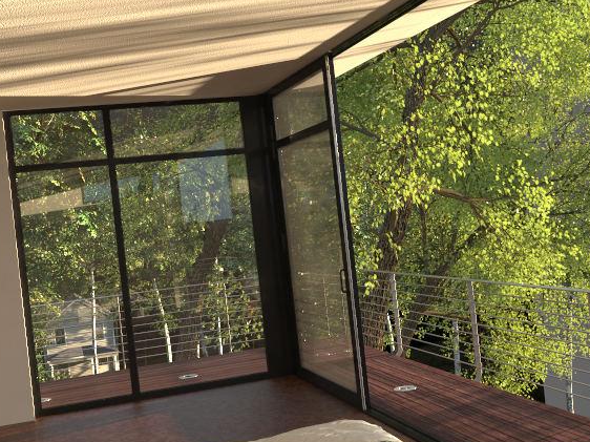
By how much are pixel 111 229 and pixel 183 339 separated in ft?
3.64

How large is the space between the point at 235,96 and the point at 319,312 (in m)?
2.07

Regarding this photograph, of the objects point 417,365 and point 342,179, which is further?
point 417,365

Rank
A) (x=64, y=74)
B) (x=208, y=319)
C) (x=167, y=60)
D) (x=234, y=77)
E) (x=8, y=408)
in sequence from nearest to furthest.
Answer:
(x=64, y=74)
(x=167, y=60)
(x=234, y=77)
(x=8, y=408)
(x=208, y=319)

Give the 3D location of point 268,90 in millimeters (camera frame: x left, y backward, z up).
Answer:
(226, -8005, 1121)

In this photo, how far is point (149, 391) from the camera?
7.95 meters

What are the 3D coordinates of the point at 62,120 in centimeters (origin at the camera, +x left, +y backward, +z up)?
(191, -780, 83)

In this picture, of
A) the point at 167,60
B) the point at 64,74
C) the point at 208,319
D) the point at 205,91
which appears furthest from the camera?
the point at 208,319

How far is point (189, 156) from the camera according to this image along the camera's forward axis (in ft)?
26.4

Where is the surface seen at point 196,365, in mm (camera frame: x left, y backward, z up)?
(833, -8051, -1236)

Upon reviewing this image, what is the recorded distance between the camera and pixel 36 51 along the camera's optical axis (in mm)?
3833

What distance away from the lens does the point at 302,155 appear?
7224mm

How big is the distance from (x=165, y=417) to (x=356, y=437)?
3971 mm

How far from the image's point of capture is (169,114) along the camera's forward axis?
316 inches

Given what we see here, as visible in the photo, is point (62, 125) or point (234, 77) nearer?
point (234, 77)

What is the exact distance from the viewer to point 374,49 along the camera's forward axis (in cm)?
708

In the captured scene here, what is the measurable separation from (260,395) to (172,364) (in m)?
0.93

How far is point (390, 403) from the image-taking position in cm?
656

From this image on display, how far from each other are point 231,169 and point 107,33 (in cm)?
437

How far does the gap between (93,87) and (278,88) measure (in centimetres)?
263

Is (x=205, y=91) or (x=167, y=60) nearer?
(x=167, y=60)

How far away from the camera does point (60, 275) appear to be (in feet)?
25.5

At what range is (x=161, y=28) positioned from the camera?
13.1 ft
